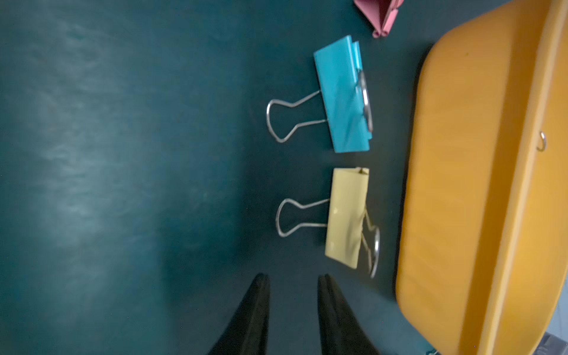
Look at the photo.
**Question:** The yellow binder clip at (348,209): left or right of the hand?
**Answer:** right

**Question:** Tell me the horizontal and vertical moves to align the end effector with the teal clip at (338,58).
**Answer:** 2.3 centimeters right, 9.1 centimeters up

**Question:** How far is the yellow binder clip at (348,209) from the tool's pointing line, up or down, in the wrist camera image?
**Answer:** 2.0 centimeters up

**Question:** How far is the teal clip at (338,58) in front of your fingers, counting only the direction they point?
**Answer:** 4.8 centimeters

